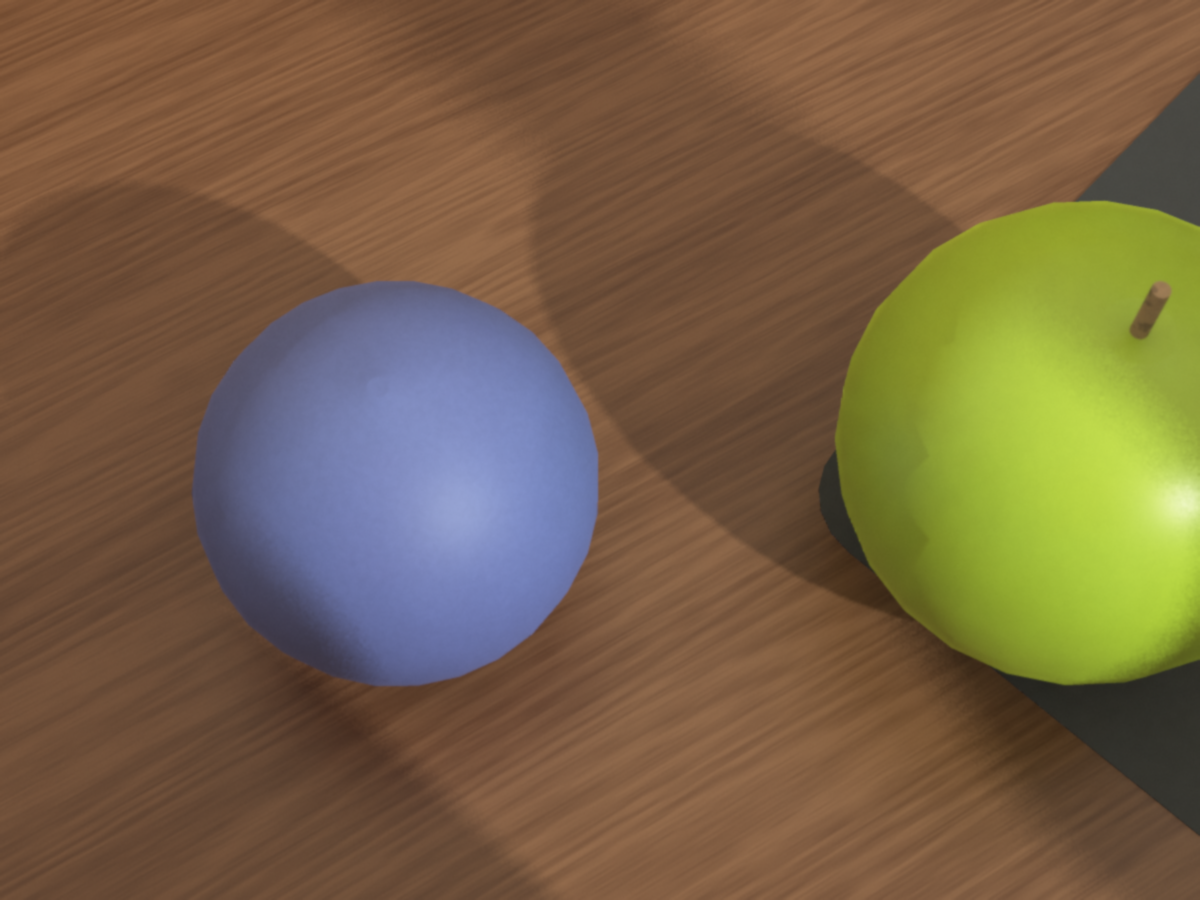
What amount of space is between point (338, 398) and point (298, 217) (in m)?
0.090

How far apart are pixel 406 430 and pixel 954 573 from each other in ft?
0.248

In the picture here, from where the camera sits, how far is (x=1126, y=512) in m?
0.231

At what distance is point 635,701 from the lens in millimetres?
280

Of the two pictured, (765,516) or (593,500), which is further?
(765,516)

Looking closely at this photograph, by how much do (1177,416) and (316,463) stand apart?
110 millimetres

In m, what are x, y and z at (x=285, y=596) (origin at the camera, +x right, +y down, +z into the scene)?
(-0.042, 0.019, 0.242)

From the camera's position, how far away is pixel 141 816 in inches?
10.68

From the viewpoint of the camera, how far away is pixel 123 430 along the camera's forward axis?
30.0 centimetres

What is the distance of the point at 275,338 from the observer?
0.817 ft

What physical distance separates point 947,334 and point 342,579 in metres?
0.086

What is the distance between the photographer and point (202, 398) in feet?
0.993

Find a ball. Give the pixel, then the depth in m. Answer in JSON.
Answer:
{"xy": [395, 483], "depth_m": 0.235}

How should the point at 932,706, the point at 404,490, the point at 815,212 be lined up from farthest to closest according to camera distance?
1. the point at 815,212
2. the point at 932,706
3. the point at 404,490

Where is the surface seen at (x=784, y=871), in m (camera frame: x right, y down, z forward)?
(0.027, 0.062, 0.268)

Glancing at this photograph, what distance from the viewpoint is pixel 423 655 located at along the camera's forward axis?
24.7 centimetres

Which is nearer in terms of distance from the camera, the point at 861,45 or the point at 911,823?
the point at 911,823

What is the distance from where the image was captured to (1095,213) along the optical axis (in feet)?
0.823
